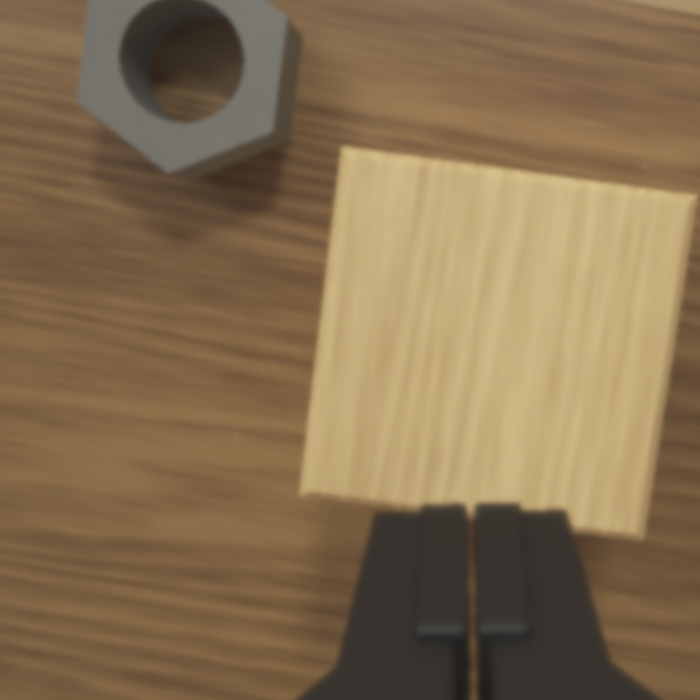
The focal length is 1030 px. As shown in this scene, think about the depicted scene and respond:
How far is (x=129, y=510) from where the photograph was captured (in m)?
0.238

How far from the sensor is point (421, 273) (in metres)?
0.167

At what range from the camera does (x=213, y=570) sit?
0.238 metres

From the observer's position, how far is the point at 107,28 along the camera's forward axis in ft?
0.675

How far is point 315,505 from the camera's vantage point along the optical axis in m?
0.233

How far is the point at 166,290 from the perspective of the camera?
231 millimetres

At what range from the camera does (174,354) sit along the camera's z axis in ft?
0.764

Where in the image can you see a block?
(495, 340)

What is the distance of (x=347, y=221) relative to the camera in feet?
0.548

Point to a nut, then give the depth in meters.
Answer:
(134, 40), 0.212 meters
